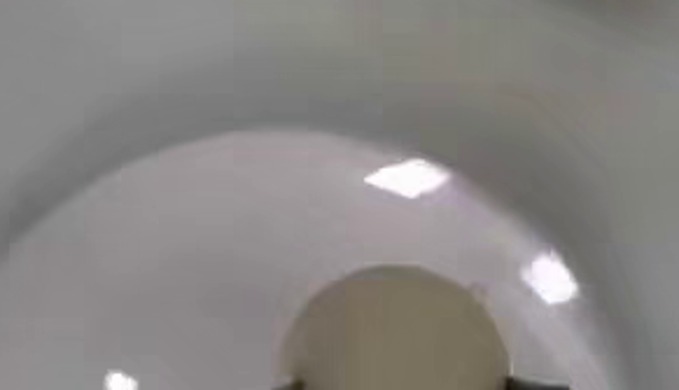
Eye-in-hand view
How far away does the spot at pixel (635, 36) sit from the point where this was shot? A rough figure will do. 379 mm.
What's the depth of the spot at pixel (628, 36) in this frame? A rough figure will do. 379 mm.
Can you measure the spot at pixel (444, 124) to the spot at pixel (635, 36)? A rough figure will do. 108 mm.
dist the spot at pixel (432, 162) to the spot at pixel (66, 92)? A rough figure will do. 170 mm.
Along the viewing direction, how far away is the spot at pixel (66, 92)? A rough figure will do. 357 mm.
I'd like the distance from the camera to the spot at pixel (57, 272). A rough figure will do. 328 mm.
Estimate the distance from the camera to the spot at pixel (432, 162). A rough figure will do. 364 mm.
